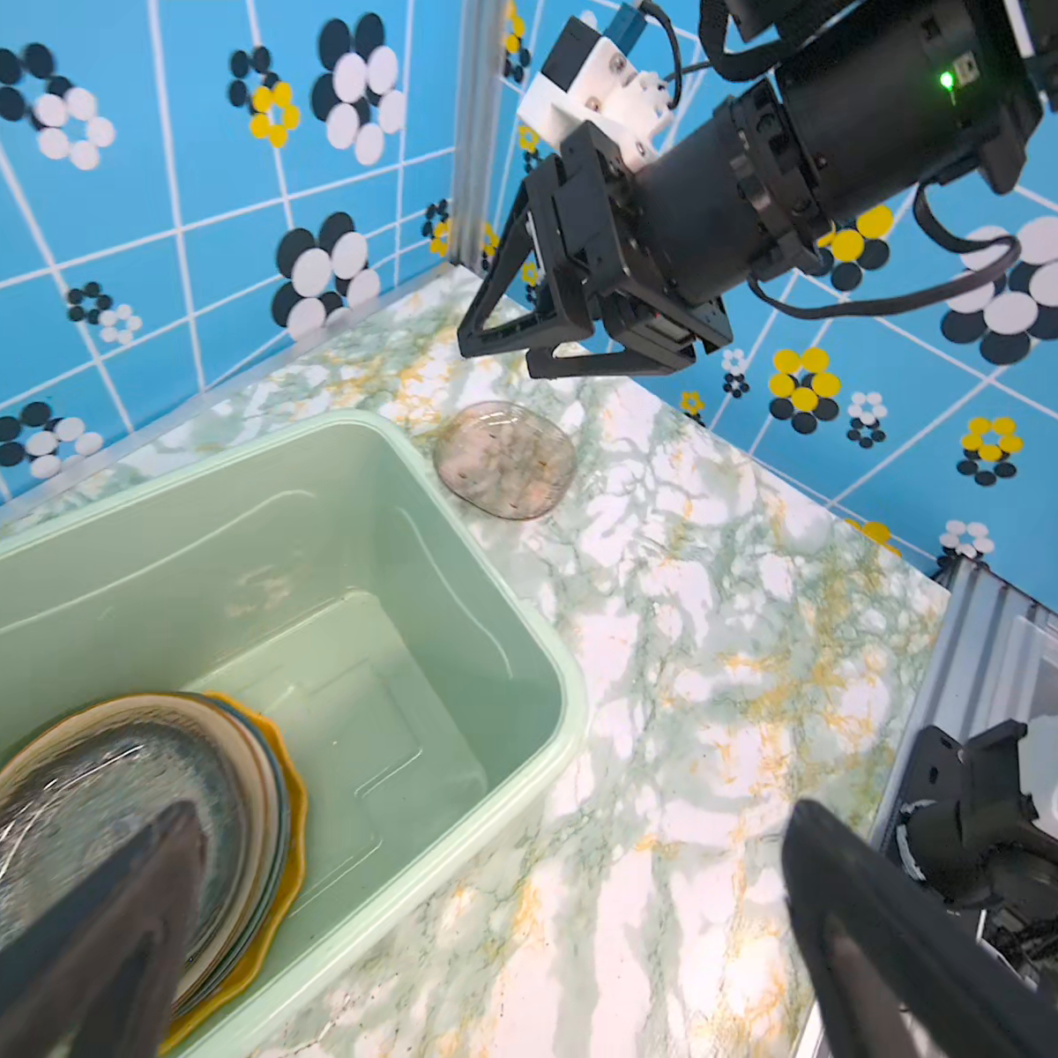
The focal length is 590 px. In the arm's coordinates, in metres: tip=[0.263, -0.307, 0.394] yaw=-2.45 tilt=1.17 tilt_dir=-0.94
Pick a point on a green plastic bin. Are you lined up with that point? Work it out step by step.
Green plastic bin: at (286, 578)
Going straight down, the gripper lands at: (401, 979)
Offset right in the picture ≈ -0.112 m
Offset up in the picture ≈ 0.230 m
Picture right, in the arm's axes = (cos(yaw), sin(yaw)) = (cos(-2.45), sin(-2.45)) = (-0.770, -0.638)
Picture up, in the arm's axes = (-sin(yaw), cos(yaw)) = (0.638, -0.770)
Move = offset right × picture right + offset up × picture up = -0.112 × (-0.770, -0.638) + 0.230 × (0.638, -0.770) = (0.233, -0.106) m
Goal = tip + move = (0.263, -0.307) + (0.233, -0.106) = (0.496, -0.413) m
Length of the move = √(0.233² + (-0.106)²) = 0.256 m
Lined up (within 0.02 m)? 0.256 ≥ 0.02, so no
